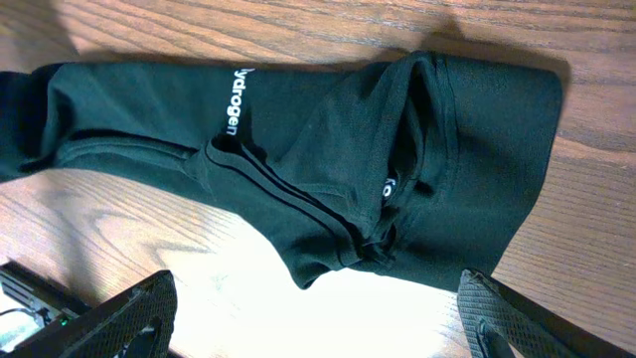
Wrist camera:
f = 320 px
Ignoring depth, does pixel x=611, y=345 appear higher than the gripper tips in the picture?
No.
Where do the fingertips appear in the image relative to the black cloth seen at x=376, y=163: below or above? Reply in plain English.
In the image, the fingertips are below the black cloth seen at x=376, y=163.
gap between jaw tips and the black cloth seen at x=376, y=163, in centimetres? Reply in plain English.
Distance is 11.8 centimetres.
